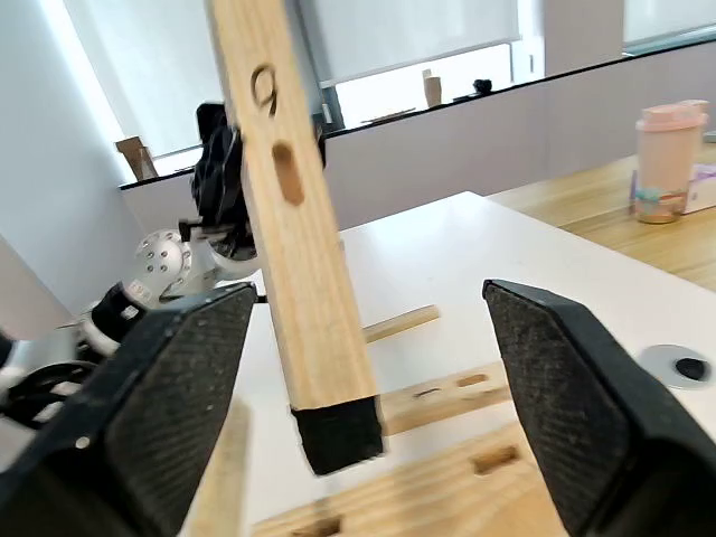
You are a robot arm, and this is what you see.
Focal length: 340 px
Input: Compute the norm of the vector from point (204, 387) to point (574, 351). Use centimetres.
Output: 7.3 cm
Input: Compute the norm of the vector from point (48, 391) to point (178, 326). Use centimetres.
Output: 34.0 cm
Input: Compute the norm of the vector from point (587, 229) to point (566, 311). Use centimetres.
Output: 66.9 cm
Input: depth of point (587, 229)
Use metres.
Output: 0.618 m
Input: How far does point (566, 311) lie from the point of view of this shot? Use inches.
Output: 2.6 in
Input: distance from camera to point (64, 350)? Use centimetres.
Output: 31.0 cm
